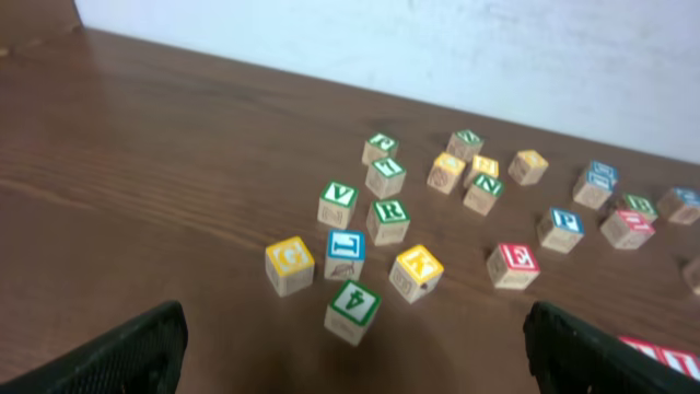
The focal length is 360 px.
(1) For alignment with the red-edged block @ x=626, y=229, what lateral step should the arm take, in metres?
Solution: Right 0.291m.
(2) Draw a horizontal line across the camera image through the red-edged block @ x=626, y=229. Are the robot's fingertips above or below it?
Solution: Below.
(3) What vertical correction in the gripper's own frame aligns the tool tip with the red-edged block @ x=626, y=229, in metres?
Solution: Down 0.123m.
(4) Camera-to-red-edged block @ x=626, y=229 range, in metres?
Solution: Around 0.374m.
